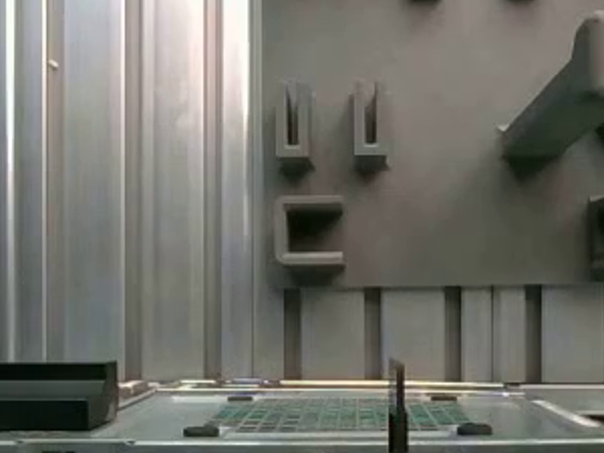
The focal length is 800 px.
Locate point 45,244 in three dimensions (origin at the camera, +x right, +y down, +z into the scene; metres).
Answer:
(-0.126, 0.010, 0.402)

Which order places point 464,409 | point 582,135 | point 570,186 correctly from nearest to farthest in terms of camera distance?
point 464,409 → point 582,135 → point 570,186

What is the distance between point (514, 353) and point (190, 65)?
0.700 feet

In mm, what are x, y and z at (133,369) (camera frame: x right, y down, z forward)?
(-82, 71, 392)

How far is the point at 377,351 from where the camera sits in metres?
0.387

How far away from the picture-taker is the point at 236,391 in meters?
0.343

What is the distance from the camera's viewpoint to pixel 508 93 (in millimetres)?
390

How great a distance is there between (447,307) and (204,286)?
12.0 cm

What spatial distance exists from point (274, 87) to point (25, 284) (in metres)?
0.156

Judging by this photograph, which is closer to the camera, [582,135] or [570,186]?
[582,135]

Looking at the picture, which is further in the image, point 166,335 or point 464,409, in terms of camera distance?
point 166,335

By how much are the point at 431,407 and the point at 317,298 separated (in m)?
0.110

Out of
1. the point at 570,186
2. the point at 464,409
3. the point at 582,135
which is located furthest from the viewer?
the point at 570,186

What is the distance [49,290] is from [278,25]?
0.564 feet

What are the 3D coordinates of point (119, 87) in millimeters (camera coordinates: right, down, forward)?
(-89, -68, 408)

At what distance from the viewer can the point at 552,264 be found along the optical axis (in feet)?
1.255

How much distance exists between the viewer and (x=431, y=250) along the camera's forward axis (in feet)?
1.268

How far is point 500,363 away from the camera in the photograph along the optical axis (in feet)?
1.256

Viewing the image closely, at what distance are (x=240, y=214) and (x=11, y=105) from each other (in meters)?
0.126

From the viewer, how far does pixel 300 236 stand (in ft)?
1.230

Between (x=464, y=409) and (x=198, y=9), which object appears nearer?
(x=464, y=409)

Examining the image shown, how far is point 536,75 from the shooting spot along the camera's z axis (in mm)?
390

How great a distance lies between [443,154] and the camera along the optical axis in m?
0.390
